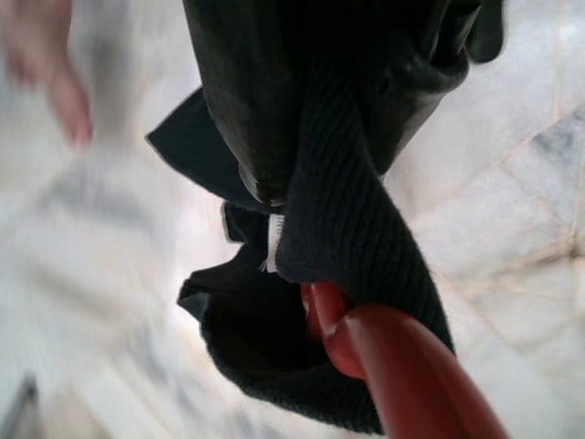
> What's the z-distance of the spot at pixel column 542, row 302 from the camera (meters)? A rough figure will do.
0.75 m
> Determine the distance from the spot at pixel column 82, row 167 to the spot at pixel column 485, row 267. Use meters. A rough figure will do.
0.83 m
> Determine whether the spot at pixel column 125, row 394 is positioned farther from the camera than the spot at pixel column 485, row 267.
yes
> Distance from the spot at pixel column 243, row 376 to the spot at pixel column 132, row 390 (meters)? A rough figure will do.
0.92 m
